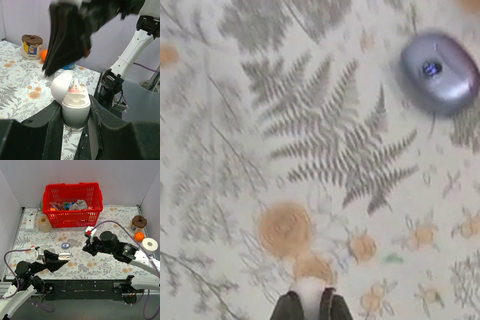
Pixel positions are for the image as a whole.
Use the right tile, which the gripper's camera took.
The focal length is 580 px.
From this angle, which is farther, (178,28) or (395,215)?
(178,28)

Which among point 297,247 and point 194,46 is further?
point 194,46

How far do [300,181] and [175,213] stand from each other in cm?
9.5

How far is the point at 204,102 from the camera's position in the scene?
453 mm

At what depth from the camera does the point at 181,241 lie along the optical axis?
415mm

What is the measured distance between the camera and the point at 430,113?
431 mm

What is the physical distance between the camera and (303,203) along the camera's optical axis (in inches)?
16.40

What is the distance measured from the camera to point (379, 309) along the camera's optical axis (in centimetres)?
38.5

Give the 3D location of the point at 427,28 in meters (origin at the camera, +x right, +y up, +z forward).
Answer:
(0.083, 0.099, 0.456)

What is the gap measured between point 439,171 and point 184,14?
24.2 centimetres

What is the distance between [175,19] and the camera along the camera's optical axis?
482 mm

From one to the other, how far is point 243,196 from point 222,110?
0.071m

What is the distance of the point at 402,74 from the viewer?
0.443 m

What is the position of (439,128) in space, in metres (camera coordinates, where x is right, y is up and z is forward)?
(0.087, 0.022, 0.427)

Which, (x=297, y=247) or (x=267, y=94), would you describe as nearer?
(x=297, y=247)

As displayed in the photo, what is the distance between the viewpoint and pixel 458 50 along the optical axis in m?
0.418

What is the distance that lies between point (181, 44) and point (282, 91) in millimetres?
94
